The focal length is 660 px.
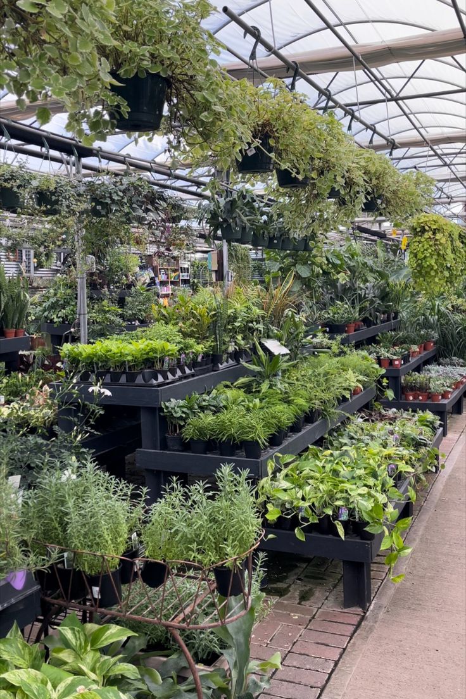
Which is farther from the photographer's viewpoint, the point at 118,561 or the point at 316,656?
the point at 316,656

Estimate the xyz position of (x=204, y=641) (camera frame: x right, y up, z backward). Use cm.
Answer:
(-10, -99, -223)

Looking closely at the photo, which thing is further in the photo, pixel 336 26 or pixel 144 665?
pixel 336 26

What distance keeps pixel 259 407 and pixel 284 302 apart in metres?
1.78

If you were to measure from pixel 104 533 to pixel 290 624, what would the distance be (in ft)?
5.84

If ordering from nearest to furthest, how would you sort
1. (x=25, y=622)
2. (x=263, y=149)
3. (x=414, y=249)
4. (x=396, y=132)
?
(x=25, y=622) < (x=263, y=149) < (x=414, y=249) < (x=396, y=132)

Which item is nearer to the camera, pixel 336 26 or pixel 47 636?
pixel 47 636

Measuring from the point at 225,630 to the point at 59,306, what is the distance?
6546 millimetres

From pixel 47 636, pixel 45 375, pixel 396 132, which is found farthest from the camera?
pixel 396 132

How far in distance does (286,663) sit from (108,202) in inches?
147

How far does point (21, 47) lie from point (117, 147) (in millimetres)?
10268

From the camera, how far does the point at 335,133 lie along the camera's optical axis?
358 cm

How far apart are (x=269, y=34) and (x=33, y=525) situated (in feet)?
20.5

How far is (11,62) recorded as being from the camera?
1420 millimetres

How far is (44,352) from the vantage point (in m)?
5.59

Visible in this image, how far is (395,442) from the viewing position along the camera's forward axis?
15.8ft

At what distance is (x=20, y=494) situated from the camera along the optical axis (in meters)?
1.92

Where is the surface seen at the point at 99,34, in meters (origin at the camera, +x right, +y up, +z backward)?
(-0.29, 0.68, -1.43)

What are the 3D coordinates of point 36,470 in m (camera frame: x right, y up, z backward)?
(-0.72, -0.44, -2.40)

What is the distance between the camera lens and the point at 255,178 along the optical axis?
3.66 meters

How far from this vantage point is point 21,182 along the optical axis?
550cm

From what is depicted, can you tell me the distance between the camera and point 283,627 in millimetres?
3285

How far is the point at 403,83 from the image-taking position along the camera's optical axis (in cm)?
834
